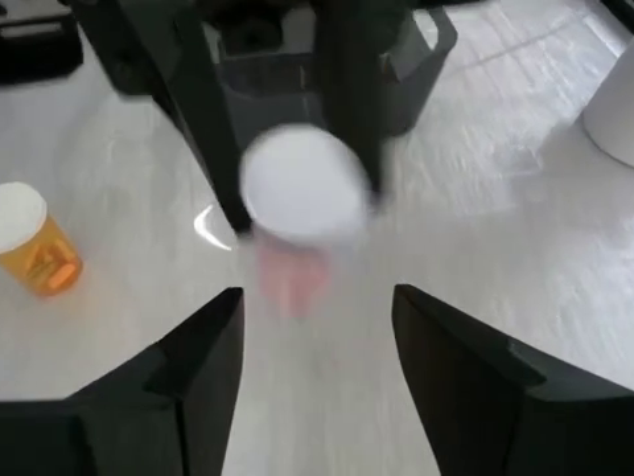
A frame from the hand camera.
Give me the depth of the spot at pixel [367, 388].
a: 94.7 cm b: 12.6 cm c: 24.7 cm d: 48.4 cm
c: 24.7 cm
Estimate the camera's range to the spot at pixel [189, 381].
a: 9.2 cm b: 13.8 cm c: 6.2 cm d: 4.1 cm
c: 6.2 cm
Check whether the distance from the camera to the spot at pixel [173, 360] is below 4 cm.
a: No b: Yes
a: No
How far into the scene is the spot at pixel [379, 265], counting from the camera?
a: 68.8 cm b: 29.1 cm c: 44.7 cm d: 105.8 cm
b: 29.1 cm
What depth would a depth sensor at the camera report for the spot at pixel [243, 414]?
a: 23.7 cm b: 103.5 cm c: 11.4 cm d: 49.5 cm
a: 23.7 cm
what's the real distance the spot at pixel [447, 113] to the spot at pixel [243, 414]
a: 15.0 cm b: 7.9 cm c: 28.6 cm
c: 28.6 cm
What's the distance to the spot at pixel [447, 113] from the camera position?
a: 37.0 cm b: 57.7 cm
a: 37.0 cm
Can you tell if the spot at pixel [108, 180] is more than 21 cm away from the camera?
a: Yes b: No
a: Yes
